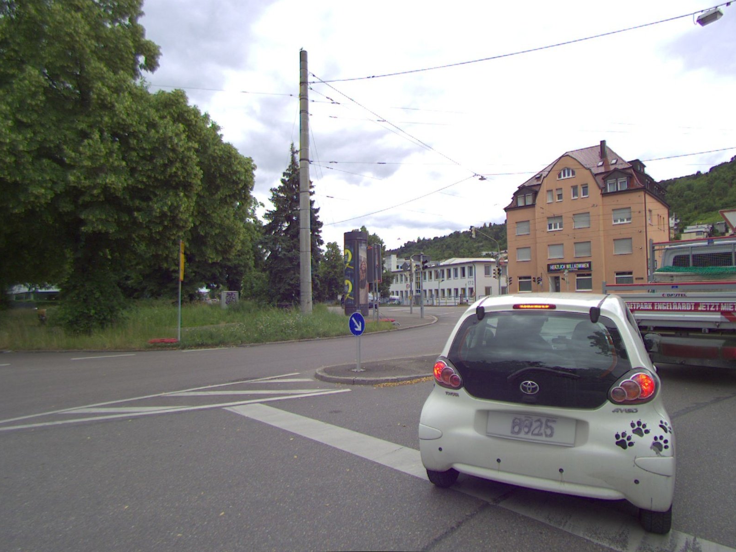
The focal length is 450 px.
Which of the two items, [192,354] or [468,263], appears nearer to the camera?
[192,354]

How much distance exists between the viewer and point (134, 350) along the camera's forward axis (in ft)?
43.0

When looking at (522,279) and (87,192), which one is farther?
(522,279)

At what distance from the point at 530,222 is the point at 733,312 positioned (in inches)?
2029

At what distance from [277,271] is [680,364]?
85.5 feet

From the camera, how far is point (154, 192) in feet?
52.0

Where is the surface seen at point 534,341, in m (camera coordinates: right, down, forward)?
(1.45, 0.55, 3.92)

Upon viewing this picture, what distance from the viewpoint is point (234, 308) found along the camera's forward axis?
29315 millimetres

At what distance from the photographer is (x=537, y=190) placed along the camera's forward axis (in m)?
54.4

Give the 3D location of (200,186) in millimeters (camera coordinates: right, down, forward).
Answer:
(-6785, -3493, 18496)

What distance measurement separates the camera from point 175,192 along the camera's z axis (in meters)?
15.8

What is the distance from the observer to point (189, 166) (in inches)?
610

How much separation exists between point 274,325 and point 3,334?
8986 mm

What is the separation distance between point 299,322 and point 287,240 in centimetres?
1411

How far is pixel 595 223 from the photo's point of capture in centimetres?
4991

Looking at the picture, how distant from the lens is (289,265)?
31123 mm

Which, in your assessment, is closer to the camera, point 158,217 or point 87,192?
point 87,192

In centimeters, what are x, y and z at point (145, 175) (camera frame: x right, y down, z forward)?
(-750, -324, 1541)

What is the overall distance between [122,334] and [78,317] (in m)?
2.19

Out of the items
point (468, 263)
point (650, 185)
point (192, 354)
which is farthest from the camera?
point (468, 263)

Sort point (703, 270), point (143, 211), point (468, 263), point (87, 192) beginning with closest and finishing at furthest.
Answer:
point (703, 270)
point (87, 192)
point (143, 211)
point (468, 263)

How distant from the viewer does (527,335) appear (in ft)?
13.1

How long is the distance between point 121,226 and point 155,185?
1875 millimetres
